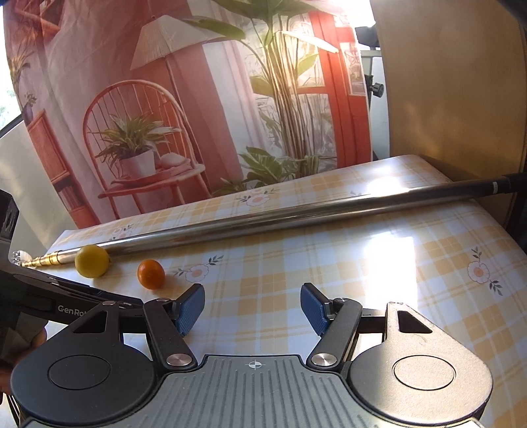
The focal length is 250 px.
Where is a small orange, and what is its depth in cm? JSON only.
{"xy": [151, 272], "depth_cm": 28.1}
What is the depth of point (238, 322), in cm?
22.6
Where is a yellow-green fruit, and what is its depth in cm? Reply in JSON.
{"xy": [92, 259], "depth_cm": 32.1}
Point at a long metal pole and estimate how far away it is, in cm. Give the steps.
Location: (346, 208)
Edge pixels: (310, 203), (314, 224)
Size in the image = √((314 - 310)² + (224 - 203)²) = 21 px
Physical size ≈ 2.6 cm
Distance = focal length × physical size / size in the image = 250 × 2.6 / 21 = 31.0 cm
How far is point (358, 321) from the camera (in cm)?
7.8
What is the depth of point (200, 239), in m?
0.331
